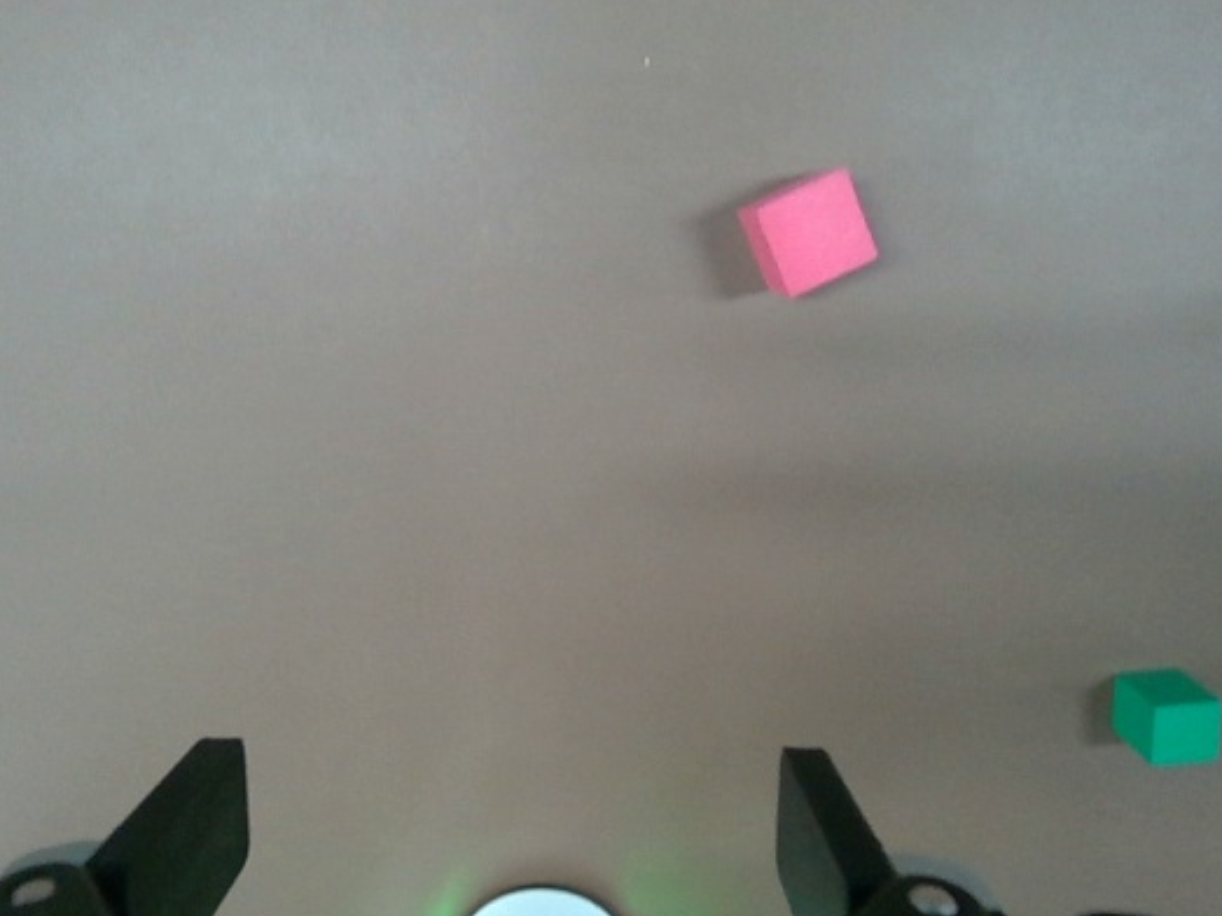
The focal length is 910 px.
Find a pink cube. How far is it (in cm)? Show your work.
Pixel: (809, 234)
Edge pixels: (758, 256), (860, 211)
Size in the image = √((860 - 758)² + (256 - 211)²) = 111 px
Actual size ≈ 6.6 cm
Depth = focal length × actual size / size in the image = 910 × 6.6 / 111 = 54.1 cm
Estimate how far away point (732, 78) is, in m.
0.581
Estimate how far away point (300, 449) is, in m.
0.644
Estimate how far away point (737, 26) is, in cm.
57.3
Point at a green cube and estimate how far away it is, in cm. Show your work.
Pixel: (1167, 716)
Edge pixels: (1168, 669), (1168, 765)
Size in the image = 765 - 669 = 96 px
Actual size ≈ 7.1 cm
Depth = focal length × actual size / size in the image = 910 × 7.1 / 96 = 67.3 cm
